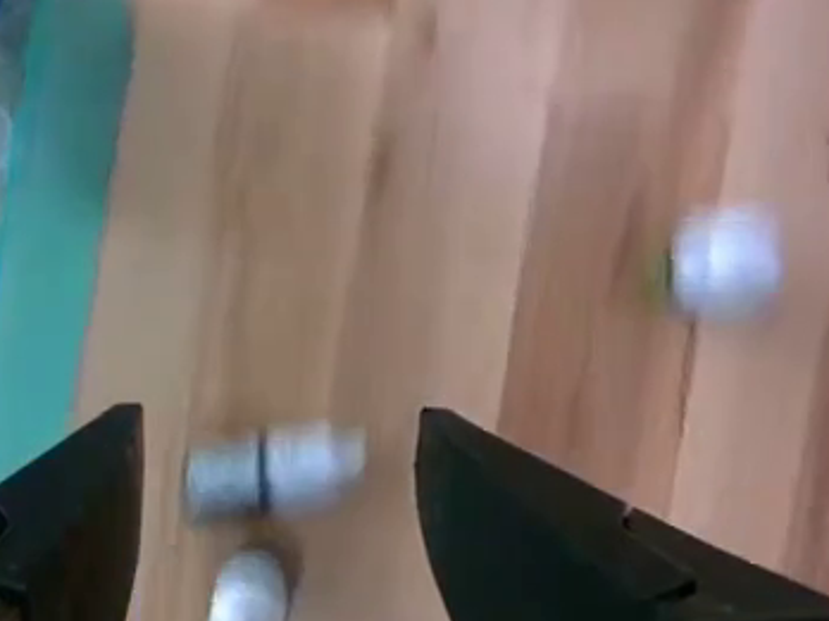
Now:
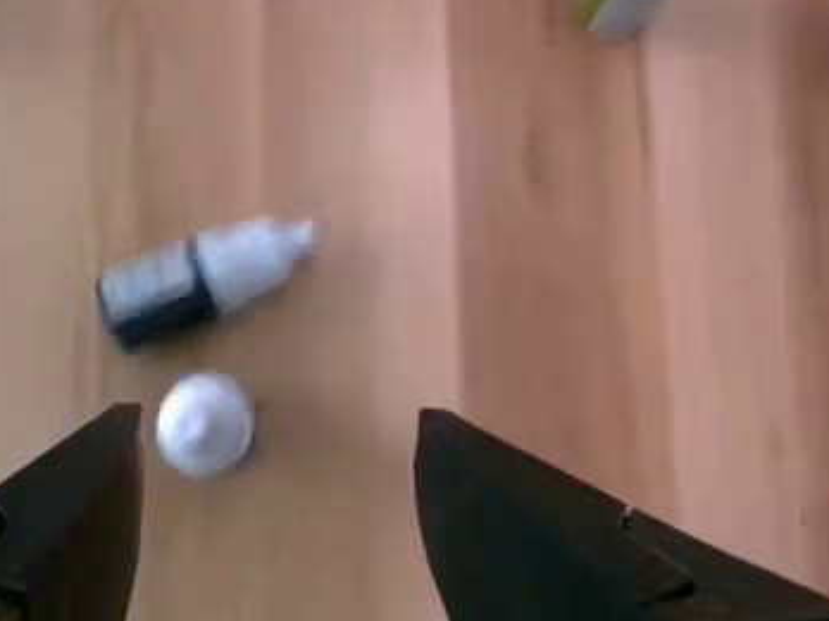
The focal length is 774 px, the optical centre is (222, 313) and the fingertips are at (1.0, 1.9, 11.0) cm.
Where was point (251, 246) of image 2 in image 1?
[311, 455]
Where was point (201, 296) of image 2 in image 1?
[263, 493]
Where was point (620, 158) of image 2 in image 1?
[655, 414]
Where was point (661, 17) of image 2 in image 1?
[716, 311]
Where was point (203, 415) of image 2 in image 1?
[249, 606]
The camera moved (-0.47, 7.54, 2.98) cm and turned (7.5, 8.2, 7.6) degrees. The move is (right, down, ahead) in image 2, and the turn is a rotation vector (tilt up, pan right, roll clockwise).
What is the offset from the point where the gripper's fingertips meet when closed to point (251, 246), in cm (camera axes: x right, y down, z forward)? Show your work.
Match in image 1: (311, 455)
Lens distortion: small
With the camera's turn undone = (311, 455) rotated by (-7.5, -8.2, -7.6) degrees = (226, 555)
Shift in y = 555 - 246 = 309 px
Pixels from centre = 555 - 313 = 242 px
Depth = (focal length * move down - pixels from centre * move ahead) / shift = (774 * 7.54 - 242 * 2.98) / 309 = (5835.96 - 721.16) / 309 = 5114.8 / 309 = 16.6 cm
Right of the camera = (x - centre x) * depth / focal length = (251 - 222) * 16.6 / 774 = 0.6 cm
Down from the camera = (y - centre y) * depth / focal length = (246 - 313) * 16.6 / 774 = -1.4 cm
Offset = (right, down, depth) - fingertips = (0.6, -1.4, 16.6) - (1.0, 1.9, 11.0) = (-0.4, -3.3, 5.6) cm
Between the fingers? no
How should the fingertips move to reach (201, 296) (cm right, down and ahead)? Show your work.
Match in image 1: (263, 493)
Lens distortion: small
With the camera's turn undone = (263, 493) rotated by (-7.5, -8.2, -7.6) degrees = (183, 604)
Shift in y = 604 - 296 = 308 px
Pixels from centre = 604 - 313 = 291 px
Depth = (focal length * move down - pixels from centre * move ahead) / shift = (774 * 7.54 - 291 * 2.98) / 308 = (5835.96 - 867.18) / 308 = 4968.78 / 308 = 16.1 cm
Right of the camera = (x - centre x) * depth / focal length = (201 - 222) * 16.1 / 774 = -0.4 cm
Down from the camera = (y - centre y) * depth / focal length = (296 - 313) * 16.1 / 774 = -0.4 cm
Offset = (right, down, depth) - fingertips = (-0.4, -0.4, 16.1) - (1.0, 1.9, 11.0) = (-1.4, -2.3, 5.1) cm
Between the fingers? no
